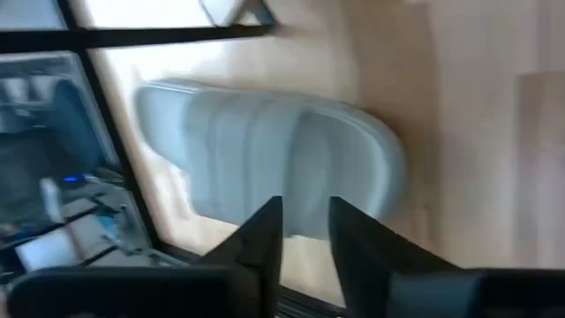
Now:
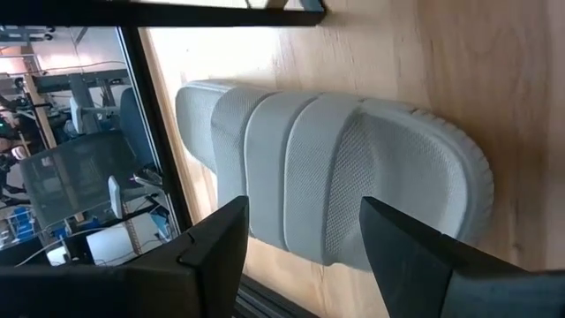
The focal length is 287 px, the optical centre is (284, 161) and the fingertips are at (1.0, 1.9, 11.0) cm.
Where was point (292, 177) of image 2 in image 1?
[255, 167]
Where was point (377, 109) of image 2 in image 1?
[321, 108]
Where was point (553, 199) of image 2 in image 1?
[445, 171]
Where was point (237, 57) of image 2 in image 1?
[194, 58]
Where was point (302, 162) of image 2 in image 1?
[263, 155]
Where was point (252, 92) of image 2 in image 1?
[217, 95]
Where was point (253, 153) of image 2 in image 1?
[223, 149]
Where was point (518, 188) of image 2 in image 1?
[424, 166]
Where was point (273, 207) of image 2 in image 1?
[240, 193]
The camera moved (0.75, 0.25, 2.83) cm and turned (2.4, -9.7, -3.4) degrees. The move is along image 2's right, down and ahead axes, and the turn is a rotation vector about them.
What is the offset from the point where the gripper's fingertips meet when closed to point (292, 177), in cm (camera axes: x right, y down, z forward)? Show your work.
Match in image 1: (255, 167)
Lens distortion: small
Corrected for the turn = (255, 167) rotated by (-2.4, 9.7, 3.4) degrees = (303, 179)
Disparity in x = 303 - 292 = 11 px
Pixels from centre = 303 - 284 = 19 px
Depth = (focal length · move right - pixels from centre · move ahead) / disparity = (287 · 0.75 - 19 · 2.83) / 11 = (215.25 - 53.77) / 11 = 161.48 / 11 = 14.7 cm
Right of the camera = (x - centre x) · depth / focal length = (292 - 284) · 14.7 / 287 = 0.4 cm
Down from the camera = (y - centre y) · depth / focal length = (177 - 161) · 14.7 / 287 = 0.8 cm
Offset = (right, down, depth) - fingertips = (0.4, 0.8, 14.7) - (1.0, 1.9, 11.0) = (-0.6, -1.1, 3.7) cm
Between the fingers? no
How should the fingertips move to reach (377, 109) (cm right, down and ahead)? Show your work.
Match in image 1: (321, 108)
Lens distortion: small, but there's too little parallax to triangulate reliably
Depth ≈ 12.7 cm
Right of the camera = (x - centre x) · depth / focal length = (377 - 284) · 12.7 / 287 = 4.1 cm
Down from the camera = (y - centre y) · depth / focal length = (109 - 161) · 12.7 / 287 = -2.3 cm
Offset = (right, down, depth) - fingertips = (4.1, -2.3, 12.7) - (1.0, 1.9, 11.0) = (3.1, -4.2, 1.7) cm
Between the fingers? no
